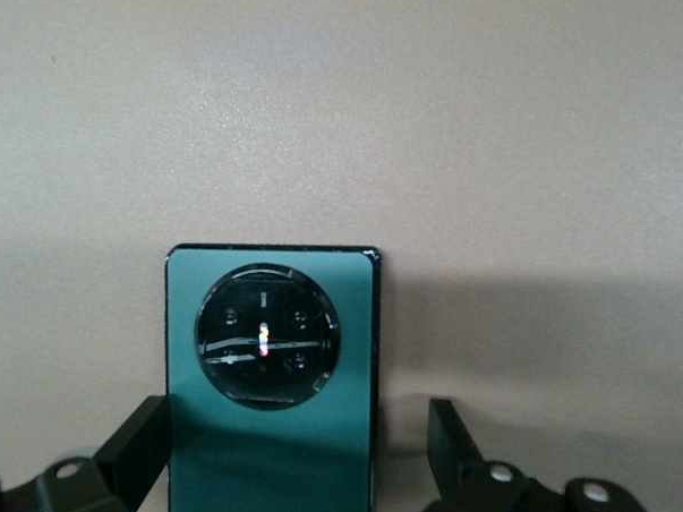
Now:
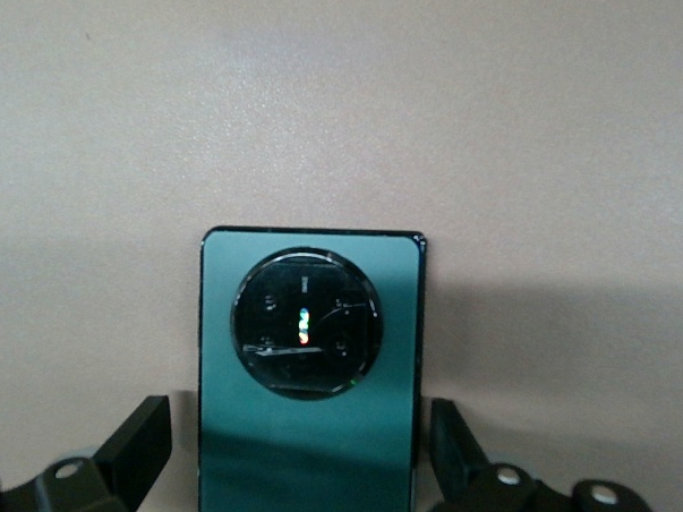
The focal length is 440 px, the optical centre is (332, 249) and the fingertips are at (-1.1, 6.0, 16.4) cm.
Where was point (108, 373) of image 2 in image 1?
[84, 381]
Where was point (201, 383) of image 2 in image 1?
[168, 394]
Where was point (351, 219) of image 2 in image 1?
[310, 234]
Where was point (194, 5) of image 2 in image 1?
[155, 28]
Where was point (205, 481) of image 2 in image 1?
[175, 482]
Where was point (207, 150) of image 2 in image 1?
[172, 168]
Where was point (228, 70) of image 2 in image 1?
[189, 91]
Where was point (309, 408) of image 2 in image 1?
[271, 417]
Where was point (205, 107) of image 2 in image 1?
[168, 127]
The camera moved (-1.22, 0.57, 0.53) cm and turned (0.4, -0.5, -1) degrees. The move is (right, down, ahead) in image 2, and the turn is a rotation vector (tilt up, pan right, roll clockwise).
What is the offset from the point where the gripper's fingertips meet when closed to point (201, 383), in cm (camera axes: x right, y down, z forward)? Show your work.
In image 1: (168, 394)
Lens distortion: small
With the camera's turn undone = (168, 394) rotated by (-0.4, 0.5, 1) degrees = (169, 394)
Shift in x = 169 - 201 = -32 px
Pixels from centre = 169 - 332 = -163 px
Depth = (focal length * move right - pixels from centre * move ahead) / shift = (440 * (-1.22) - (-163) * 0.53) / (-32) = (-536.8 - (-86.39)) / (-32) = -450.41 / (-32) = 14.1 cm
Right of the camera = (x - centre x) * depth / focal length = (201 - 332) * 14.1 / 440 = -4.2 cm
Down from the camera = (y - centre y) * depth / focal length = (383 - 249) * 14.1 / 440 = 4.3 cm
From the fingertips = (right, down, depth) - fingertips = (-4.2, 4.3, 14.1) - (-1.1, 6.0, 16.4) = (-3.1, -1.7, -2.3) cm
Between the fingers? no
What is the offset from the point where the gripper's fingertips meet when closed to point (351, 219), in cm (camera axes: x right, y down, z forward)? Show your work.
In image 1: (310, 234)
Lens distortion: small
With the camera's turn undone = (310, 234) rotated by (-0.4, 0.5, 1) degrees = (314, 237)
Shift in x = 314 - 351 = -37 px
Pixels from centre = 314 - 332 = -18 px
Depth = (focal length * move right - pixels from centre * move ahead) / shift = (440 * (-1.22) - (-18) * 0.53) / (-37) = (-536.8 - (-9.54)) / (-37) = -527.26 / (-37) = 14.3 cm
Right of the camera = (x - centre x) * depth / focal length = (351 - 332) * 14.3 / 440 = 0.6 cm
Down from the camera = (y - centre y) * depth / focal length = (219 - 249) * 14.3 / 440 = -1.0 cm
From the fingertips = (right, down, depth) - fingertips = (0.6, -1.0, 14.3) - (-1.1, 6.0, 16.4) = (1.7, -7.0, -2.1) cm
Between the fingers? no
